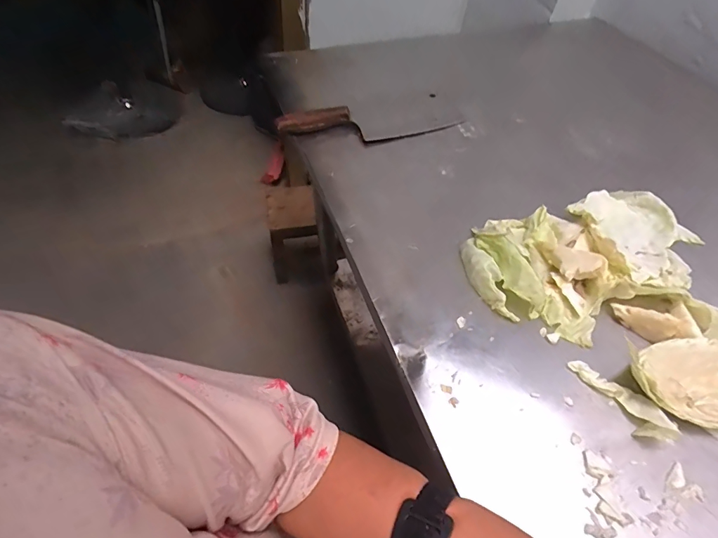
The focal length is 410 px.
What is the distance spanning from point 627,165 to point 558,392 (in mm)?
438

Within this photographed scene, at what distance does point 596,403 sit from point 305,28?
1.510 metres

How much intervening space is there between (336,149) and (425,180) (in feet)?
0.469

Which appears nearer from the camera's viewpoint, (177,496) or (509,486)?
(177,496)

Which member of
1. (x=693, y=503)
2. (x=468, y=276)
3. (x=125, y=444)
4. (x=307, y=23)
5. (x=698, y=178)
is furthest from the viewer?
(x=307, y=23)

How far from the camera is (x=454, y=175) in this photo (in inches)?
23.50

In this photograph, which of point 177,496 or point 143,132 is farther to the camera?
point 143,132

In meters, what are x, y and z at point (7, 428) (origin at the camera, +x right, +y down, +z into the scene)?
(-0.129, 0.059, 0.152)

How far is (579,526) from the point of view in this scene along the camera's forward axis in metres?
0.316

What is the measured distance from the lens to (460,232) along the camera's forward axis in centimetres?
51.8

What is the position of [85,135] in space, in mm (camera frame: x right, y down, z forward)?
(-1300, -632, 1967)

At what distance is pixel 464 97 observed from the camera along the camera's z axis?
2.221 ft

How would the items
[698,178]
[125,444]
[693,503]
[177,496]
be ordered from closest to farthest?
[125,444], [177,496], [693,503], [698,178]

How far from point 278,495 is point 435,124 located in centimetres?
57.8

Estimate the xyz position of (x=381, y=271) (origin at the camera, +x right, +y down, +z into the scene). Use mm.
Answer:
(25, 3, 468)

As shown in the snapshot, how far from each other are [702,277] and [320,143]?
531 millimetres

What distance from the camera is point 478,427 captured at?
0.364 meters

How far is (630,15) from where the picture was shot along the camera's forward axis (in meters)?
1.065

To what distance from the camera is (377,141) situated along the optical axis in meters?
0.645

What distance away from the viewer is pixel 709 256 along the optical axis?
51.6 centimetres

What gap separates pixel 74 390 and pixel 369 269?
12.65 inches

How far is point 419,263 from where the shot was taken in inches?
18.84
